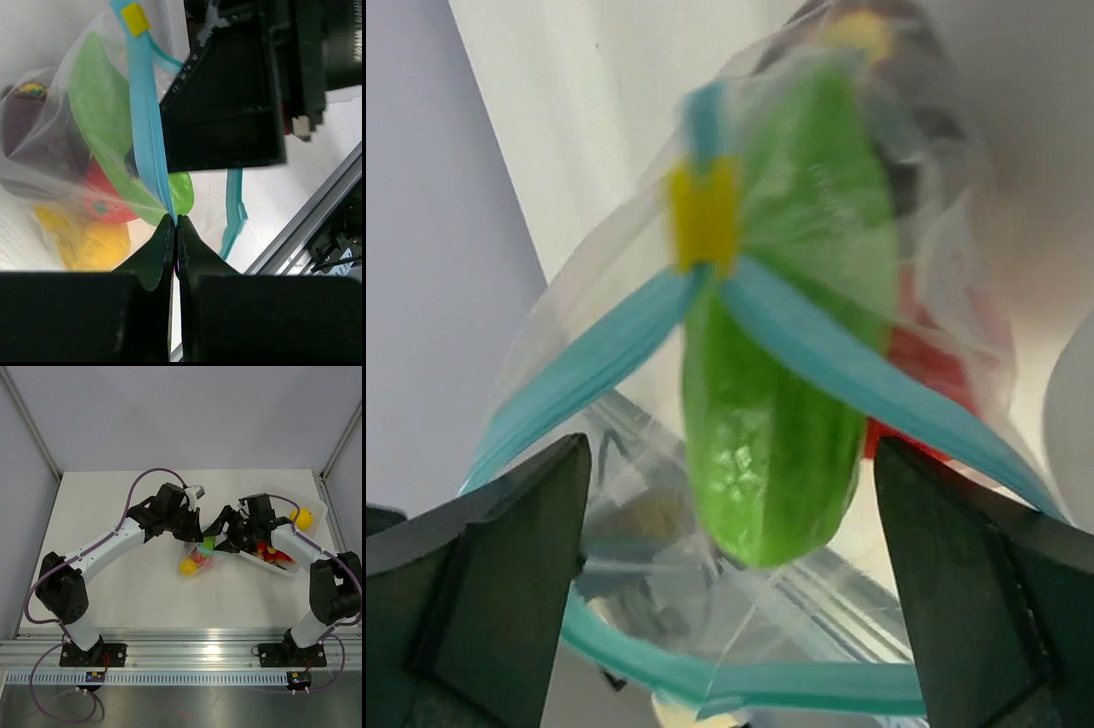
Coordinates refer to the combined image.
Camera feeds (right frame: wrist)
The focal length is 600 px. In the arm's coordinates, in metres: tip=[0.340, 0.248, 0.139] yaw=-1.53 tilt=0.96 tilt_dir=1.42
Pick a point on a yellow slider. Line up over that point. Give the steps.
Yellow slider: at (701, 213)
Going straight down, the gripper lands at: (730, 447)
Offset right in the image: about -0.014 m
Offset up in the image: about 0.057 m
Image right, in the arm's axes = (cos(yaw), sin(yaw)) = (cos(-1.53), sin(-1.53)) = (0.041, -0.999)
Image up, in the arm's axes = (-sin(yaw), cos(yaw)) = (0.999, 0.041)
Move = offset right * image right + offset up * image up = -0.014 * (0.041, -0.999) + 0.057 * (0.999, 0.041) = (0.056, 0.016) m
Target = tip + move = (0.340, 0.248) + (0.056, 0.016) = (0.396, 0.264) m
Distance to move = sqrt(0.056^2 + 0.016^2) = 0.058 m
Lined up already (within 0.02 m)? 0.058 >= 0.02, so no
